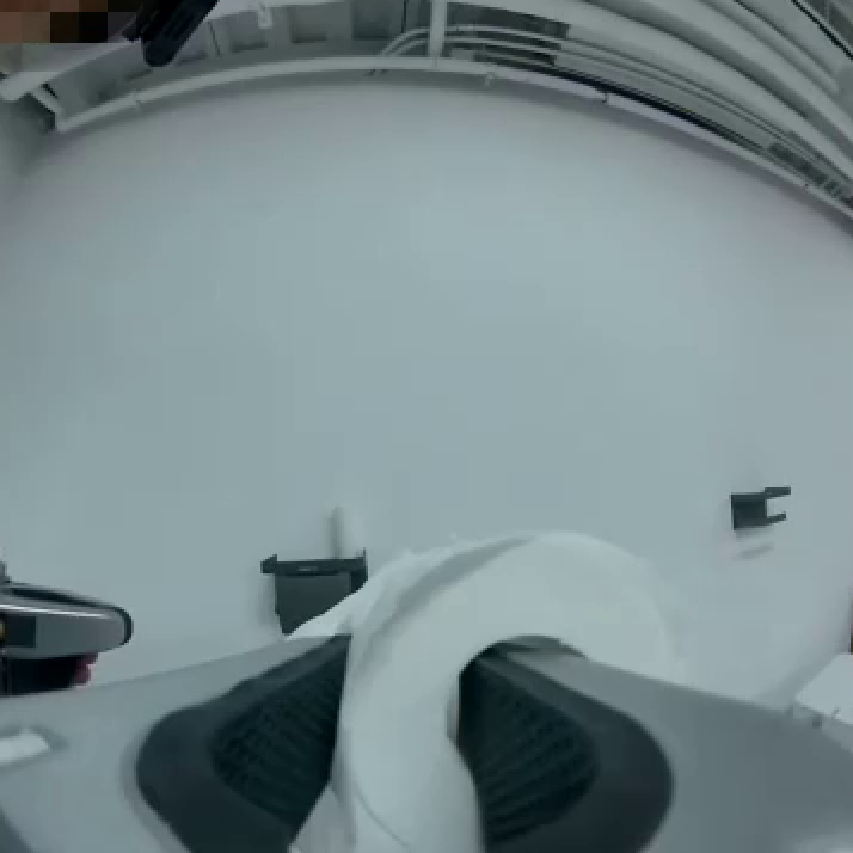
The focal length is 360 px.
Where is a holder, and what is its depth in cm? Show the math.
Pixel: (314, 586)
Edge pixels: (274, 597), (366, 570)
Span in the image = √((366 − 274)² + (597 − 570)²) = 96 px
Actual span ≈ 17.2 cm
Distance from the camera = focal length × actual span / span in the image = 360 × 17.2 / 96 = 64.5 cm
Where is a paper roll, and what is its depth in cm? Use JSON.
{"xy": [404, 701], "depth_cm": 9.0}
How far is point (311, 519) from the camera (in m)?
0.716
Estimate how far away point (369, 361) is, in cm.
77.4
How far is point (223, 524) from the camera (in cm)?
69.8
